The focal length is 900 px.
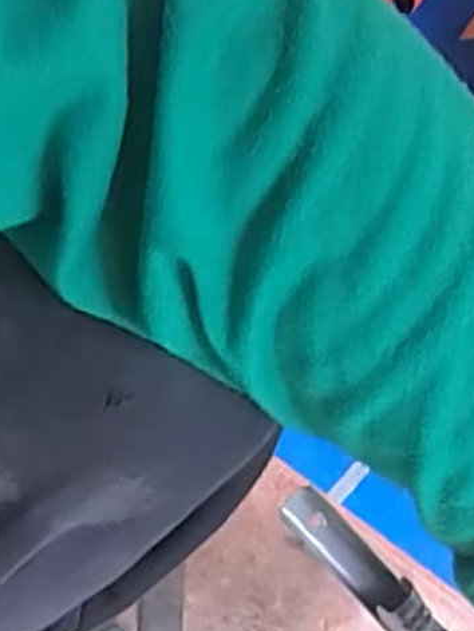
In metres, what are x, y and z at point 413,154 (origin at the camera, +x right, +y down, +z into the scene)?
(0.037, -0.034, 0.190)

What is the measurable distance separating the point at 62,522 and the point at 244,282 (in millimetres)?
84

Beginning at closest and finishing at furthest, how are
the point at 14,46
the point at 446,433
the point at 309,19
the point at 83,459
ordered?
the point at 14,46 → the point at 309,19 → the point at 446,433 → the point at 83,459

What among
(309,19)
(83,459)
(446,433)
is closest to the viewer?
(309,19)

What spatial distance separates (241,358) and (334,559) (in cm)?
25.8

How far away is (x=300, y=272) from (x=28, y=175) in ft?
0.190

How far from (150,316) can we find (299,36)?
0.221 feet

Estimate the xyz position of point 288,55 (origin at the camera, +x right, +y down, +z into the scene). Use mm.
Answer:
(11, -52, 182)

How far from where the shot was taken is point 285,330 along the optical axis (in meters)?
0.205

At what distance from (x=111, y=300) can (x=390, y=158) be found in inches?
2.77

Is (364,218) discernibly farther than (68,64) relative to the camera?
Yes

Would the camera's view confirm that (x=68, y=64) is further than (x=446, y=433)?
No

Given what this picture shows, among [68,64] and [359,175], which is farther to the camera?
[359,175]

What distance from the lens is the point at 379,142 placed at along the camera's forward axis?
0.188 metres

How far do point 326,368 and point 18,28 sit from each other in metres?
0.096

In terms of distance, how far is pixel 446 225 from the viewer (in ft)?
0.632

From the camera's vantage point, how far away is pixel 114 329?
216 mm

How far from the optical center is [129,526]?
245 mm

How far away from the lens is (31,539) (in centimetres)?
23.3

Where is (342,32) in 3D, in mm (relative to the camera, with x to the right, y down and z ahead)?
(22, -58, 186)

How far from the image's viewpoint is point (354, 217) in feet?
0.622

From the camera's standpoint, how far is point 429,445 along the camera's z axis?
0.205m

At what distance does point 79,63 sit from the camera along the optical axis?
0.554ft
